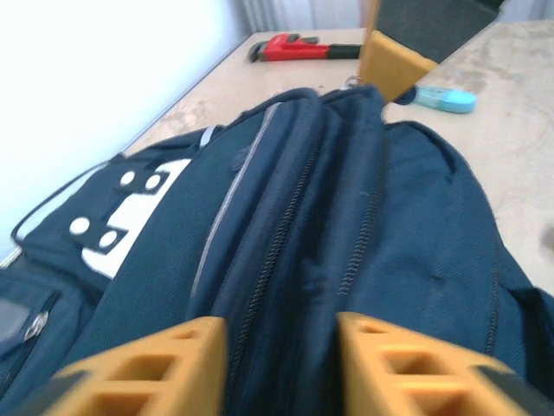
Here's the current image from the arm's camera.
Query: How far does pixel (x=295, y=186) lie from the point of view of this shot?
Result: About 4.4 inches.
Query: Distance of pixel (x=373, y=399) from the lens?
Result: Somewhere near 2.4 inches.
Query: Okay, pixel (x=485, y=140) versus pixel (x=377, y=20): which one's closer to the camera?
Result: The closer one is pixel (x=377, y=20).
Query: Depth estimate for pixel (x=134, y=276), please.
Result: Its depth is about 7.3 inches.
Query: Is the distance from the camera to pixel (x=183, y=78) greater than the distance to pixel (x=393, y=35)?
Result: yes
Query: How long would a straight line from pixel (x=485, y=140) to pixel (x=183, y=78) be?
Result: Estimated: 22.7 inches.
